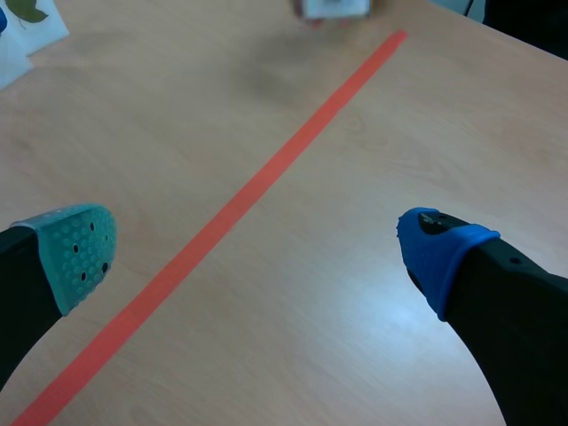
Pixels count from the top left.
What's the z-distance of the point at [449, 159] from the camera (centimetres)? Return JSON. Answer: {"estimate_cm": 37.2}
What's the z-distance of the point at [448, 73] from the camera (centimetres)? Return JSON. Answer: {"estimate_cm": 43.9}
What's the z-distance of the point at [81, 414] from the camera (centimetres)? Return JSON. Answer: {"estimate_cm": 24.8}
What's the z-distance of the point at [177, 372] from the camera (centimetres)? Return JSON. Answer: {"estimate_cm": 26.5}
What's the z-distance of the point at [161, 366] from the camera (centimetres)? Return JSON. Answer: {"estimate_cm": 26.7}
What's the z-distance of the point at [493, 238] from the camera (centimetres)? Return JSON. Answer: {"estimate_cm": 8.2}
